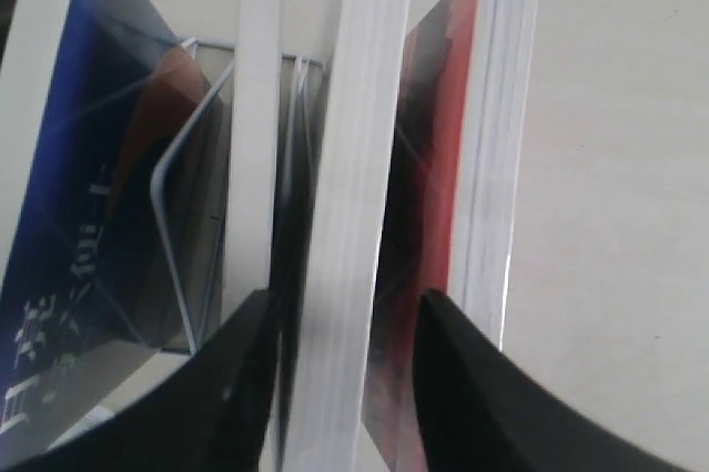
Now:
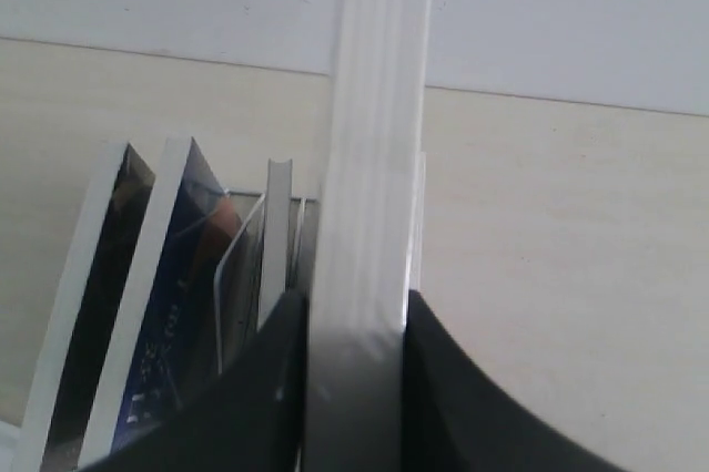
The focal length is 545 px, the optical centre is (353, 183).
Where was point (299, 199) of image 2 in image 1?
[293, 58]
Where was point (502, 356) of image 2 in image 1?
[542, 266]
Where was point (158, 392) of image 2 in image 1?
[71, 357]
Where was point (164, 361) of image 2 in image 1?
[78, 311]
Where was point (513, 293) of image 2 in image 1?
[563, 190]
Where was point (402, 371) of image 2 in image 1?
on the gripper
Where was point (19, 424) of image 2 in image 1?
out of view
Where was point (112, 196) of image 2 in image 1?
out of view
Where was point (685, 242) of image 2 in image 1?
out of view
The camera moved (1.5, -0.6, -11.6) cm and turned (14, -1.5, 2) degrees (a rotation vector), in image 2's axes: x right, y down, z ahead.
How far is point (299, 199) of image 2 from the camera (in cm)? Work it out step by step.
Match in image 1: (293, 58)
Lens distortion: small
Corrected for the turn = (293, 58) rotated by (-14, 1.5, -2) degrees = (307, 195)
Shift in x = 307 − 299 = 8 px, too small to triangulate
Estimated depth ≈ 48.0 cm
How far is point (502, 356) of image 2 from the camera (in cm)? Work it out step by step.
Match in image 1: (542, 266)
Lens distortion: small
Corrected for the turn = (542, 266) rotated by (-14, 1.5, -2) degrees = (578, 404)
Shift in x = 578 − 502 = 76 px
Pixels from centre = 578 − 353 = 225 px
Depth = (focal length × move right − pixels from centre × move ahead) / shift = (545 × 1.5 − 225 × (-11.6)) / 76 = (817.5 − (-2610)) / 76 = 3427.5 / 76 = 45.1 cm
